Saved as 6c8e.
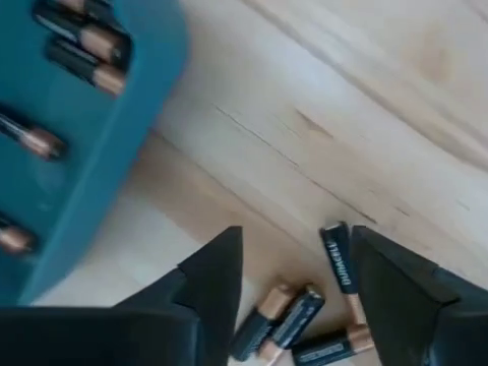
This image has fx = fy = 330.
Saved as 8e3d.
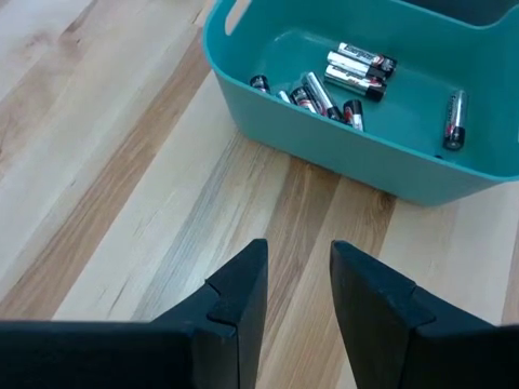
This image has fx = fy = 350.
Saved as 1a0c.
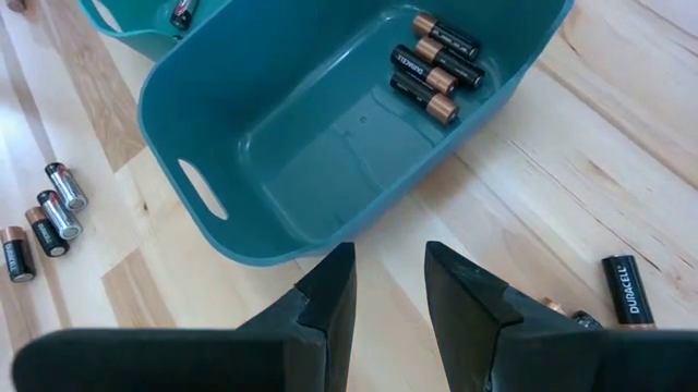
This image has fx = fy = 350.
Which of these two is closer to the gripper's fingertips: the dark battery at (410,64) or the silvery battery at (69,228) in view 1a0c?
dark battery
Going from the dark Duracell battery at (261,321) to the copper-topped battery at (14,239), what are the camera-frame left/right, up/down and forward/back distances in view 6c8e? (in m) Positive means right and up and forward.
-0.142, +0.037, +0.024
